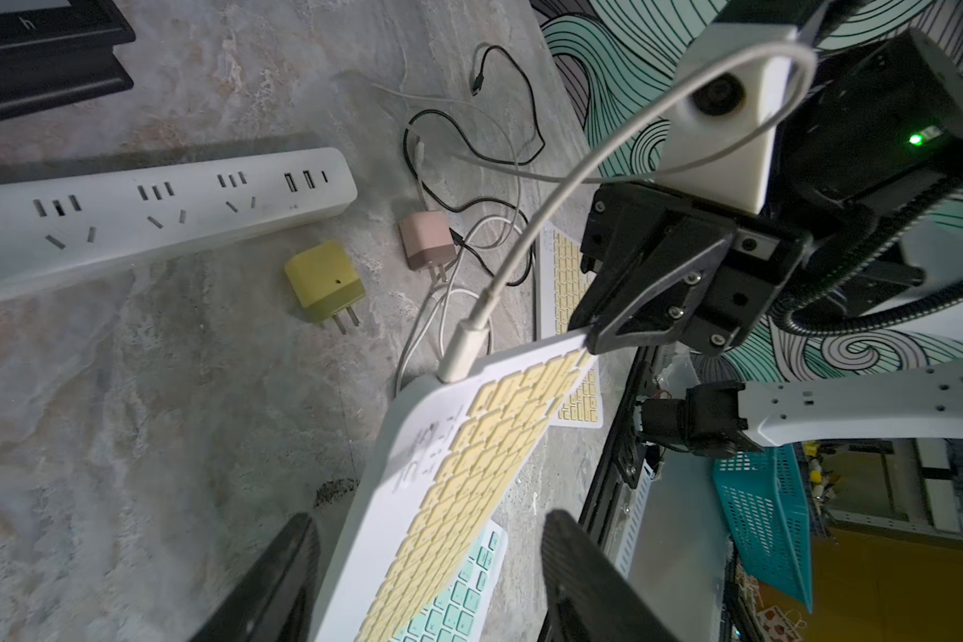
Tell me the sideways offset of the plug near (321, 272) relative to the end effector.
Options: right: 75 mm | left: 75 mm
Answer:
left: 75 mm
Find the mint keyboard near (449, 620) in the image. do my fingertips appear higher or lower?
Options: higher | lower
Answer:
higher
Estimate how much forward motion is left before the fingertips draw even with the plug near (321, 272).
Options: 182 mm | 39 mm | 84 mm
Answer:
182 mm
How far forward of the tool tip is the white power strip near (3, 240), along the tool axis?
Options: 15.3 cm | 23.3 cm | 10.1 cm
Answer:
10.1 cm
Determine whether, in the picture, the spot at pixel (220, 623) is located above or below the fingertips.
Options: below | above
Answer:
below
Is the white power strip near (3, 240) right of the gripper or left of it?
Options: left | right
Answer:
left
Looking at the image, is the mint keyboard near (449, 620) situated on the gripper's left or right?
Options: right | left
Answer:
right
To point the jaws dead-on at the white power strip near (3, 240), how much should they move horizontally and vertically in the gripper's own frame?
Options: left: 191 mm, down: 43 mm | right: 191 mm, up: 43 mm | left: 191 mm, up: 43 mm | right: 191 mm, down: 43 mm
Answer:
left: 191 mm, up: 43 mm
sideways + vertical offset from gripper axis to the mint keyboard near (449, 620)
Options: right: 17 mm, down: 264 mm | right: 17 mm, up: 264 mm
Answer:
right: 17 mm, down: 264 mm
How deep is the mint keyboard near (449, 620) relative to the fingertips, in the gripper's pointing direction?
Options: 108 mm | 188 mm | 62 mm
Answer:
108 mm
